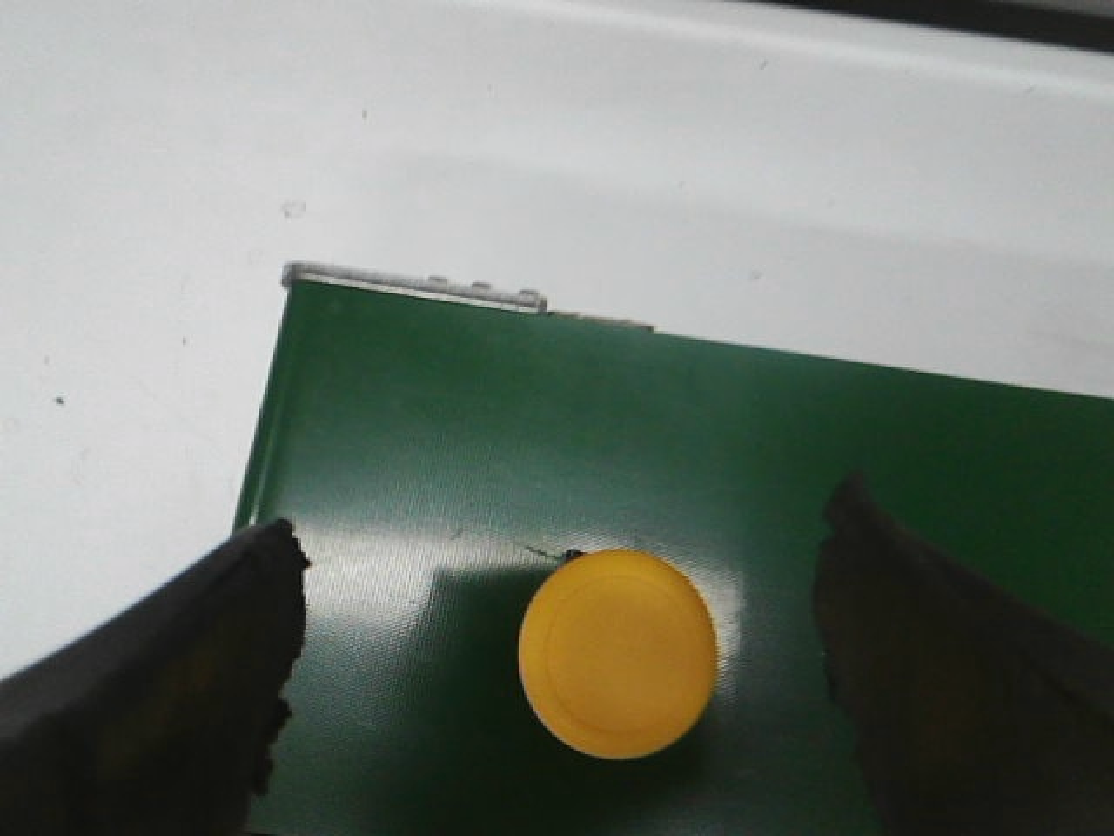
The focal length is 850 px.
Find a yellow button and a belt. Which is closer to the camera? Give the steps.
Yellow button: pixel (618, 652), depth ≈ 15.7 cm
Belt: pixel (524, 436), depth ≈ 24.3 cm
Compare the depths: 15.7 < 24.3
Closer: yellow button
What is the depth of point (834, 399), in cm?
24.6
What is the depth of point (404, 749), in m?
0.223
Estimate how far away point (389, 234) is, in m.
0.327
